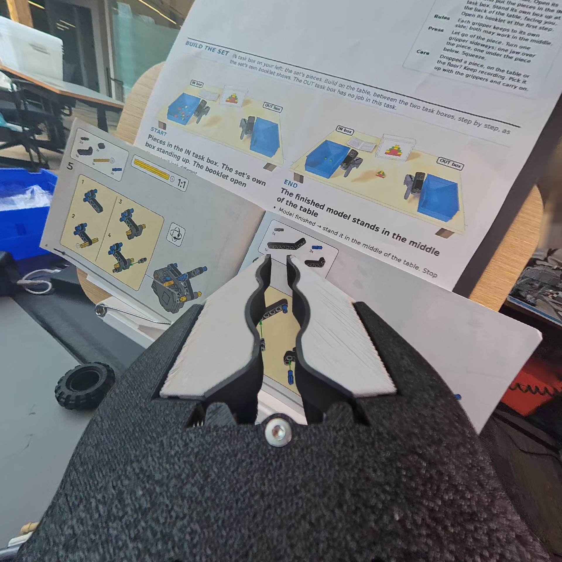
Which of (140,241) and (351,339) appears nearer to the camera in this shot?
(351,339)

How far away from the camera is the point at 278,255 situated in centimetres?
17.6

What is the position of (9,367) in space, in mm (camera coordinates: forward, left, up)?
(296, 341, -108)

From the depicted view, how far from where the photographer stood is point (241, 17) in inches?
7.55

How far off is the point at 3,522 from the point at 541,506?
5.750 ft

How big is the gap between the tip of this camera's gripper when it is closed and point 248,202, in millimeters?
57

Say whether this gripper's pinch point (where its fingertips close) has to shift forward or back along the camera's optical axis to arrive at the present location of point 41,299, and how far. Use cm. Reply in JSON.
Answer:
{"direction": "forward", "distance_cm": 23.5}

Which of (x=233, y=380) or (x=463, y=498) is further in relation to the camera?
(x=233, y=380)

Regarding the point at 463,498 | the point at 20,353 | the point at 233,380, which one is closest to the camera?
the point at 463,498

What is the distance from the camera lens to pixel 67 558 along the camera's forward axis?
36 millimetres

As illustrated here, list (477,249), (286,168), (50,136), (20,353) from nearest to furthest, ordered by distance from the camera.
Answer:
(477,249)
(286,168)
(20,353)
(50,136)

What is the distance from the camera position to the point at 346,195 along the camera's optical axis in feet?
0.555

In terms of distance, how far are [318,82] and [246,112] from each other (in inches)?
2.26

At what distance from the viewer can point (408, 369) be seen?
0.070 meters

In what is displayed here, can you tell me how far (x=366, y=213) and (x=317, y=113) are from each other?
8.4 centimetres

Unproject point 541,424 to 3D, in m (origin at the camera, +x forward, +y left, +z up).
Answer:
(1.408, -1.553, -0.859)

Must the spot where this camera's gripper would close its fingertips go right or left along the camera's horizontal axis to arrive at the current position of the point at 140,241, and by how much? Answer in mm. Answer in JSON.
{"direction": "left", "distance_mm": 123}

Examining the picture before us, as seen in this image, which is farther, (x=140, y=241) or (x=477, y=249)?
(x=140, y=241)

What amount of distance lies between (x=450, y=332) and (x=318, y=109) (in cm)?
18.2

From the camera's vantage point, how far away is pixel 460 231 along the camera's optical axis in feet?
0.499

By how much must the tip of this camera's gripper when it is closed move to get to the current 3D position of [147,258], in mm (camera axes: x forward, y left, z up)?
(54, 116, 5)

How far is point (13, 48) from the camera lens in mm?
2640

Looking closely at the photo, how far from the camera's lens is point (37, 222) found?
0.432 metres

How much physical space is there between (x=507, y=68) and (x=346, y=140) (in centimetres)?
10.4

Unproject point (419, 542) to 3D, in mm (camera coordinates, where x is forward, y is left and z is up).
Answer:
(38, -22, -42)

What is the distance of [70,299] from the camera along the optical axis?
403mm

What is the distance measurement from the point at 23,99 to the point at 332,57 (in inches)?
124.98
